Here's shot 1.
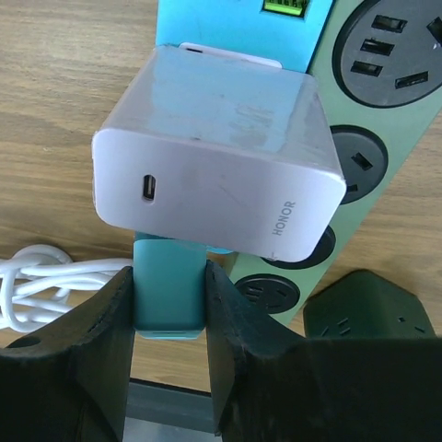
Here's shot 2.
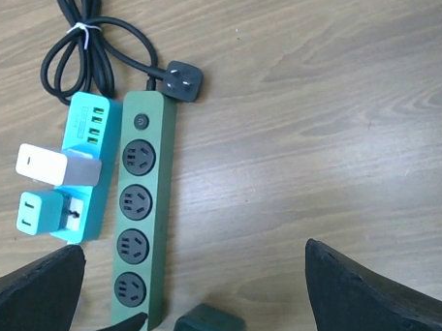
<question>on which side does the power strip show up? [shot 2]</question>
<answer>left</answer>
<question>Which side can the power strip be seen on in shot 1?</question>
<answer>right</answer>
